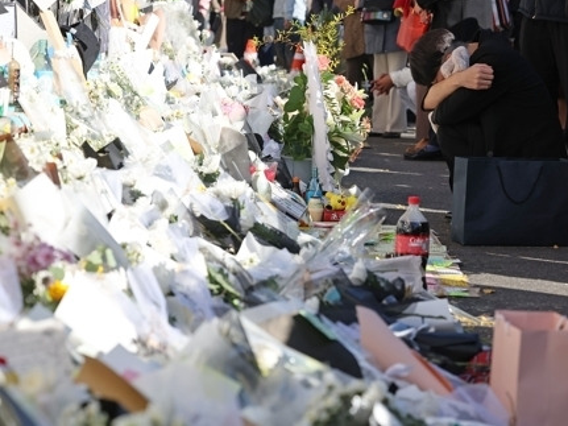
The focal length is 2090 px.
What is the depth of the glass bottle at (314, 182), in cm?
1083.1
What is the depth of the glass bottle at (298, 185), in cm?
1100.4
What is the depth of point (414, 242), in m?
8.43
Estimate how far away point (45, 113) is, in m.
8.25
